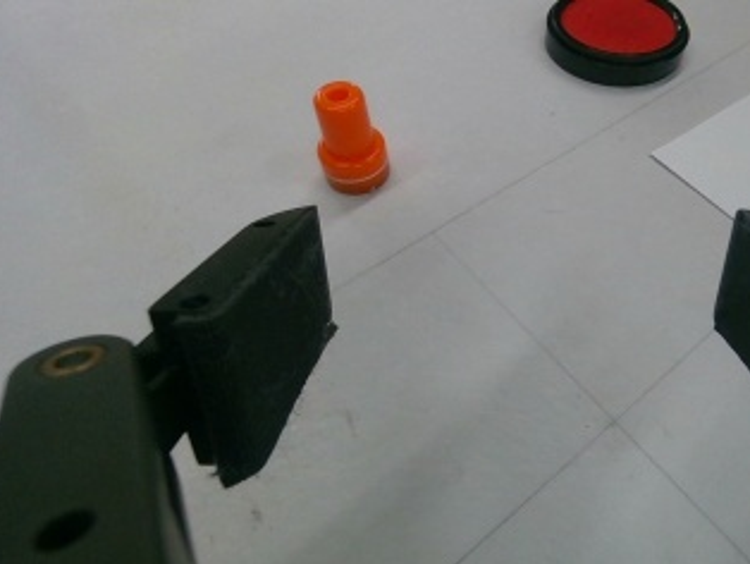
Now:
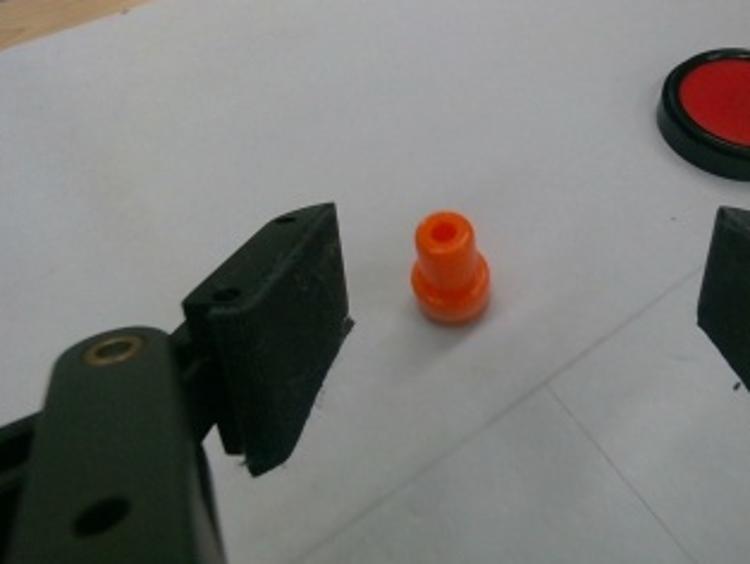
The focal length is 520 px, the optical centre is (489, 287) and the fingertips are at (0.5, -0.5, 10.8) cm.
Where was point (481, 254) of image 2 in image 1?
[377, 129]
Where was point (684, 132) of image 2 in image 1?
[562, 45]
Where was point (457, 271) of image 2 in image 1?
[353, 132]
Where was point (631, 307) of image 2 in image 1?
[511, 176]
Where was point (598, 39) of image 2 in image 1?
out of view
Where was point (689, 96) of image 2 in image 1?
[569, 18]
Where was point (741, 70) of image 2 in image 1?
out of view
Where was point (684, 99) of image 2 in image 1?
[564, 20]
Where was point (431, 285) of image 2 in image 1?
[334, 151]
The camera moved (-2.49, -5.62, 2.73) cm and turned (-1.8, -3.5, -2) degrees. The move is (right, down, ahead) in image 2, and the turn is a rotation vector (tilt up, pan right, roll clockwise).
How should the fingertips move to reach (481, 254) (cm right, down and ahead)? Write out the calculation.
Match in image 1: (377, 129)
Lens distortion: small
Corrected for the turn = (377, 129) rotated by (1.8, 3.5, 2) degrees = (415, 110)
Parallax in y = 110 - 254 = -144 px
Pixels from centre = 110 - 287 = -177 px
Depth = (focal length * move down - pixels from centre * move ahead) / parallax = (520 * (-5.62) - (-177) * 2.73) / (-144) = (-2922.4 - (-483.21)) / (-144) = -2439.19 / (-144) = 16.9 cm
Right of the camera = (x - centre x) * depth / focal length = (481 - 489) * 16.9 / 520 = -0.3 cm
Down from the camera = (y - centre y) * depth / focal length = (254 - 287) * 16.9 / 520 = -1.1 cm
Offset = (right, down, depth) - fingertips = (-0.3, -1.1, 16.9) - (0.5, -0.5, 10.8) = (-0.8, -0.6, 6.1) cm
Between the fingers? no
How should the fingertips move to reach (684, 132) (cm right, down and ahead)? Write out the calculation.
Match in image 1: (562, 45)
Lens distortion: small
Corrected for the turn = (562, 45) rotated by (1.8, 3.5, 2) degrees = (605, 25)
Parallax in y = 25 - 132 = -107 px
Pixels from centre = 25 - 287 = -262 px
Depth = (focal length * move down - pixels from centre * move ahead) / parallax = (520 * (-5.62) - (-262) * 2.73) / (-107) = (-2922.4 - (-715.26)) / (-107) = -2207.14 / (-107) = 20.6 cm
Right of the camera = (x - centre x) * depth / focal length = (684 - 489) * 20.6 / 520 = 7.7 cm
Down from the camera = (y - centre y) * depth / focal length = (132 - 287) * 20.6 / 520 = -6.1 cm
Offset = (right, down, depth) - fingertips = (7.7, -6.1, 20.6) - (0.5, -0.5, 10.8) = (7.2, -5.6, 9.8) cm
Between the fingers? no
